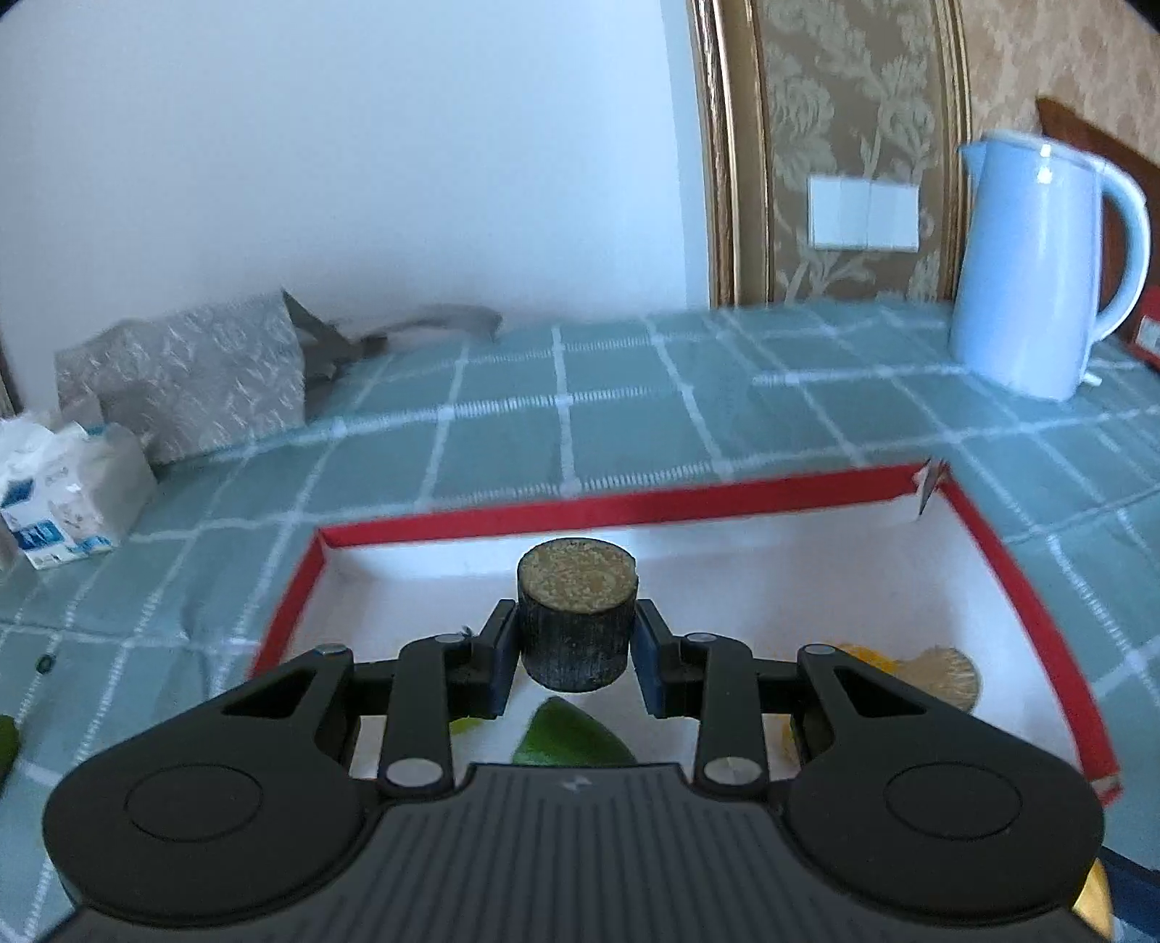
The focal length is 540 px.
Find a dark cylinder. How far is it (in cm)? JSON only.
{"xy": [577, 623], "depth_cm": 12.9}
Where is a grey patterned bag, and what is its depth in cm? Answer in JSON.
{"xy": [188, 376], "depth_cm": 37.8}
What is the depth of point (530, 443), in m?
0.361
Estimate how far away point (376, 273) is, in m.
0.634
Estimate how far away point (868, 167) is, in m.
0.522
